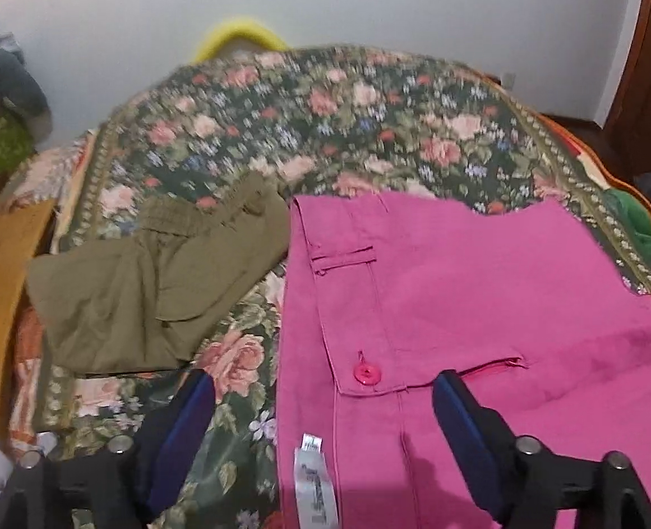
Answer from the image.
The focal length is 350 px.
Input: From the camera, how far is the surface at column 520, row 55? Use inches.
Output: 50.8 inches
Input: Compared with the surface at column 521, row 423, is the surface at column 419, row 217 farther from the camera? Answer yes or no.
Output: yes
Input: Compute the depth of the surface at column 449, row 505 in camera coordinates. Use inches.
Output: 5.4 inches
Input: In this picture, how far from the camera is the surface at column 540, row 285? Use inches.
Output: 10.4 inches
Input: Guess how far the surface at column 151, row 304 is from the lens. Use inches.
Output: 13.0 inches
Input: How far back from the lens is the surface at column 616, row 242? Use inches.
Output: 11.5 inches
Input: what's the real distance the surface at column 151, row 304 to the surface at column 616, row 242
Use inches.
Output: 20.8 inches
